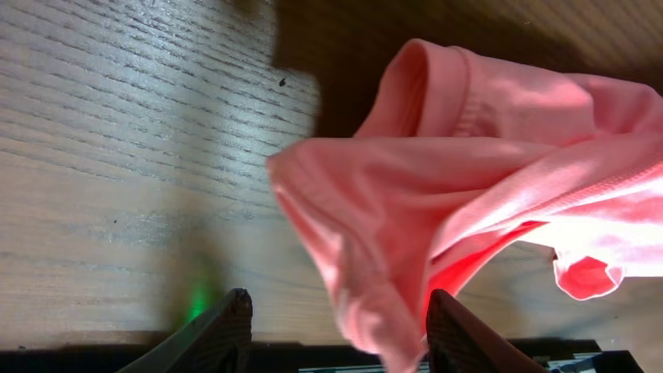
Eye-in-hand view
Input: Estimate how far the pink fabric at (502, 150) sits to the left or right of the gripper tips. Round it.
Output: Right by 6 cm
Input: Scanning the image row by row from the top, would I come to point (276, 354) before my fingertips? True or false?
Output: False
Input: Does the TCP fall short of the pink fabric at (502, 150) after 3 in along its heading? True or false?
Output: False
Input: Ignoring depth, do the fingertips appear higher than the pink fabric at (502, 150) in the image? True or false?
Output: False
